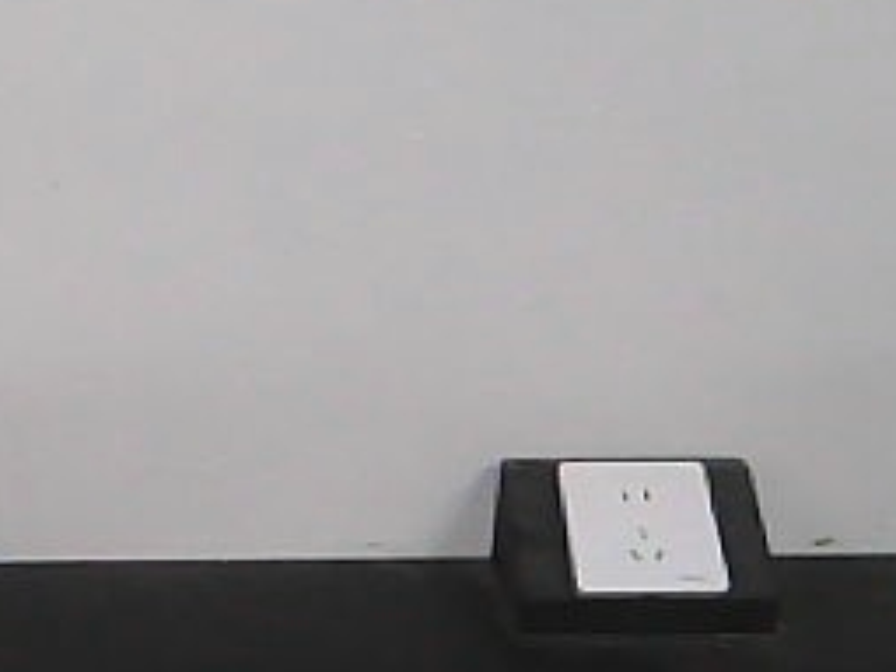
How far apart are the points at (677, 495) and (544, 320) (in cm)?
12.7
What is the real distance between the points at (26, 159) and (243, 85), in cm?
12.6
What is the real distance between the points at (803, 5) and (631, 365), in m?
0.217
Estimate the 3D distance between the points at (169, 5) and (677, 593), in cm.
42.9
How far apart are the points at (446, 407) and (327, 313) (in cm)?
9.2
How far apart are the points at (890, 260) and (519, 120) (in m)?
0.239
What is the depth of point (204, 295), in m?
0.986
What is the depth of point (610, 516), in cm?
98.6
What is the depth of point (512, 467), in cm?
102.5
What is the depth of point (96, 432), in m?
1.023
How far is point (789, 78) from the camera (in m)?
0.944
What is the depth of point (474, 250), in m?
0.973
